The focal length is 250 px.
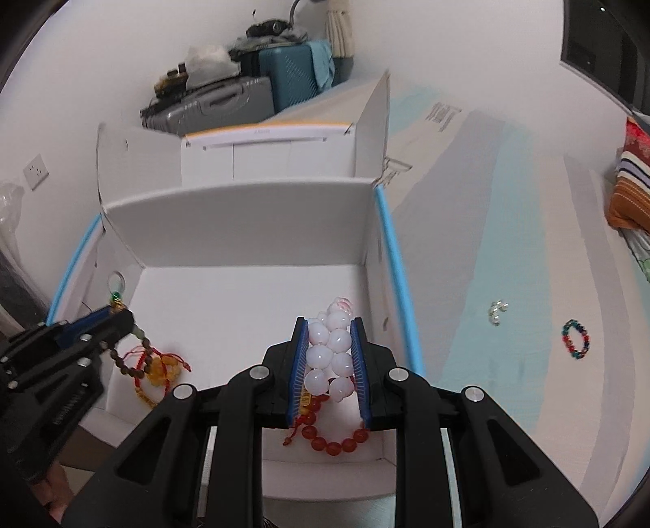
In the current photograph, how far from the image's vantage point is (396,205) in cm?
40.0

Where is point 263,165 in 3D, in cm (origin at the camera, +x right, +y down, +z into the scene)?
(-12.7, -18.3, 42.2)

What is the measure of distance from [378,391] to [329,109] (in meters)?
0.87

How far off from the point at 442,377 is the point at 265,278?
9.07 inches

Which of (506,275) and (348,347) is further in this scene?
(506,275)

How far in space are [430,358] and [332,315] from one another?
16.8 cm

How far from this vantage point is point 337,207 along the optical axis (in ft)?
0.79

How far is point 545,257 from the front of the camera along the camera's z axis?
1.084 ft

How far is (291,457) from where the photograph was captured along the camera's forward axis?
6.91 inches

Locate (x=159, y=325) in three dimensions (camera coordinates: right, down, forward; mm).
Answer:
(-216, 76, 252)

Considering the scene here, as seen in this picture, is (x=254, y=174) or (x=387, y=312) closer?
(x=387, y=312)

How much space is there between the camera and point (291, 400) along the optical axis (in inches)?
2.68

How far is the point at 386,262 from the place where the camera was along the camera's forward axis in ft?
0.59

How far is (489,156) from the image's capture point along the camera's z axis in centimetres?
57.1

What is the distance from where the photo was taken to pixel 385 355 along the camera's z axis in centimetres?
8.9

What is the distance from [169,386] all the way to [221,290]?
5.27 inches

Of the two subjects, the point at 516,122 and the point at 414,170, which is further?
the point at 516,122
